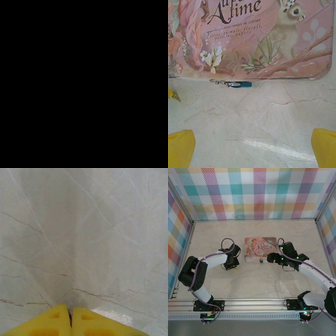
Operator: What depth would a depth sensor at the camera report for the marble table at pixel (122, 214) in cm?
Robot: 8.8 cm
Operator: Between point (9, 335) and point (2, 263), how far is it in cm?
Robot: 3.5 cm
Operator: Can you tell if point (126, 330) is closer to the camera than point (131, 222)?
Robot: yes
Operator: camera to point (94, 320) distance pls
Answer in cm.
Robot: 7.6 cm
Operator: Point (65, 292) nearer to the lens than point (9, 335)?
Robot: no
